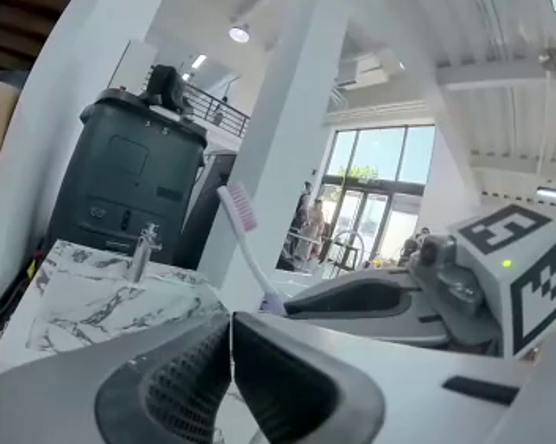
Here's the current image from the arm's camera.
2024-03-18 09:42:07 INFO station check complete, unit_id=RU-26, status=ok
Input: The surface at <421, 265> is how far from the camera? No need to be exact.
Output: The depth is 17 centimeters.
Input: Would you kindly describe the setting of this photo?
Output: A bright, high-ceilinged indoor space
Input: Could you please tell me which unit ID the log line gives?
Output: RU-26
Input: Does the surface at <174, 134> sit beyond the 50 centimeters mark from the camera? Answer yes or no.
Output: Yes
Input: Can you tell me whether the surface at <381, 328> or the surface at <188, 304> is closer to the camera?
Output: I'd say the surface at <381, 328>.
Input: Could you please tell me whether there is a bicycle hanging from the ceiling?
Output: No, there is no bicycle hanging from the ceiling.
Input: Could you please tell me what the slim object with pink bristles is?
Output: It is a toothbrush.
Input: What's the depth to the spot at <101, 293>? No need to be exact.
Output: It's roughly 47 centimeters from the lens.
